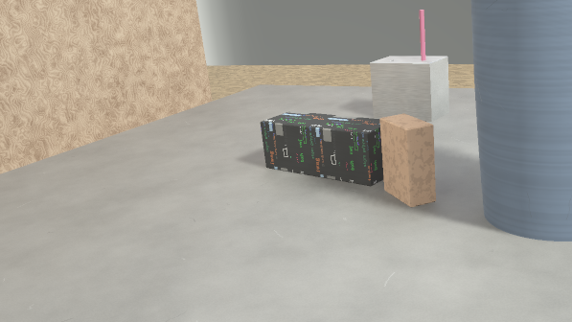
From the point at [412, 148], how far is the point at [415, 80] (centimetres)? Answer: ~22.9 cm
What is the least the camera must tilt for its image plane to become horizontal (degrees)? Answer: ~73 degrees
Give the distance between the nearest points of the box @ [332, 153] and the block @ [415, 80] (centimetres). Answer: ~13.6 cm
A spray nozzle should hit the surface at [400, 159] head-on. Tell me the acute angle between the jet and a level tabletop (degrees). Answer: ~0 degrees
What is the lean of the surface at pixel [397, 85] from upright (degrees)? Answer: ~0 degrees
